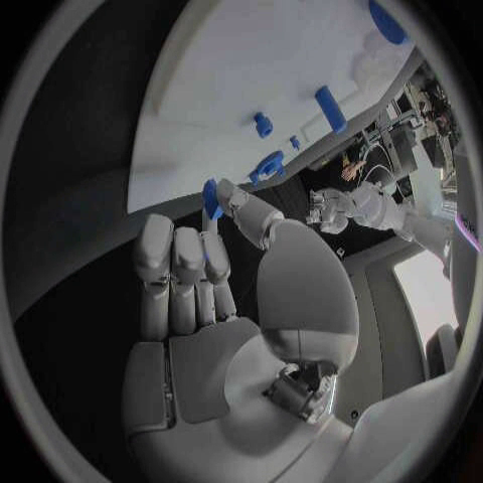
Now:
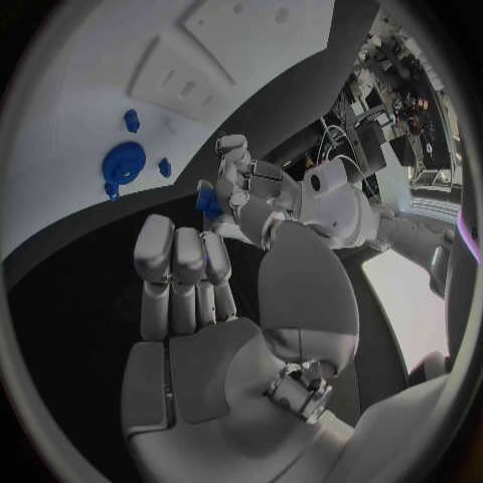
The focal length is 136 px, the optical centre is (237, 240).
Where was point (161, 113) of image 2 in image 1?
[300, 138]
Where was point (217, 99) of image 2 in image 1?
[322, 133]
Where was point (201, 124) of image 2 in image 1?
[306, 144]
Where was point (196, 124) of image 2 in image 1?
[305, 144]
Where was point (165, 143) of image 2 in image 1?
[287, 153]
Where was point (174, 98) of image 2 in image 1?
[312, 134]
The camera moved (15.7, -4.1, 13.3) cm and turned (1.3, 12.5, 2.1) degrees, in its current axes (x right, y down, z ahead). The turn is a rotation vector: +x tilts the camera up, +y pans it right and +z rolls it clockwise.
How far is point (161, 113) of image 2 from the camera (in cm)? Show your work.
Match in image 1: (300, 138)
Lens distortion: too large to triangulate
Depth ≈ 11.8 cm
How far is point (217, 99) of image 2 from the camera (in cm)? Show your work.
Match in image 1: (322, 133)
Lens distortion: too large to triangulate
Depth ≈ 14.8 cm
